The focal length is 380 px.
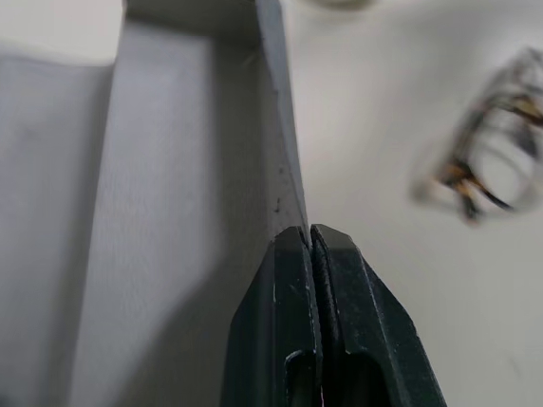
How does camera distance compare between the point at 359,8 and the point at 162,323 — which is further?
the point at 359,8

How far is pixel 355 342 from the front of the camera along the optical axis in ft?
0.191

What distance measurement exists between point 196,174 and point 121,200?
0.079ft

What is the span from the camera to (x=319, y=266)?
75mm

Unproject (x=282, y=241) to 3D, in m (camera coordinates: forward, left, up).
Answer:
(0.081, -0.002, -0.008)

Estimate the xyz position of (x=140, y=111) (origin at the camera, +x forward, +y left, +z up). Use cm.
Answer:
(13.1, 4.6, 3.3)

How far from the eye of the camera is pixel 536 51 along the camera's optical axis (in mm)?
244

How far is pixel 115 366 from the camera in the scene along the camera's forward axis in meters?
0.087

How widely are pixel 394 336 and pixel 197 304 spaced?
0.054 meters

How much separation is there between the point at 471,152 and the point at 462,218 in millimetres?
44

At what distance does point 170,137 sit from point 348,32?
0.597 feet

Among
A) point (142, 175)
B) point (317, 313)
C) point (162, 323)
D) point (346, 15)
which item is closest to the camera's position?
point (317, 313)

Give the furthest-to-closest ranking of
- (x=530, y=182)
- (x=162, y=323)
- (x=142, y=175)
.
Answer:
(x=530, y=182), (x=142, y=175), (x=162, y=323)

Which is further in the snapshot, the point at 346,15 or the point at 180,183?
the point at 346,15

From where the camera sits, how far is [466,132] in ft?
0.669

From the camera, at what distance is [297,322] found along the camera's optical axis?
0.061 meters

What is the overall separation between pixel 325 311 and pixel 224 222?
54 millimetres

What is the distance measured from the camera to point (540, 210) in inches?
7.02

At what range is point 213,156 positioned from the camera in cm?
12.3

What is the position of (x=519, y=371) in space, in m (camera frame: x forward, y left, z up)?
(0.137, -0.092, -0.063)

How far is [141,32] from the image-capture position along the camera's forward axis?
151 mm

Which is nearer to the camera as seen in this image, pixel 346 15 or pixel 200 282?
pixel 200 282

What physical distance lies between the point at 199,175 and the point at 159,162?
0.014 metres
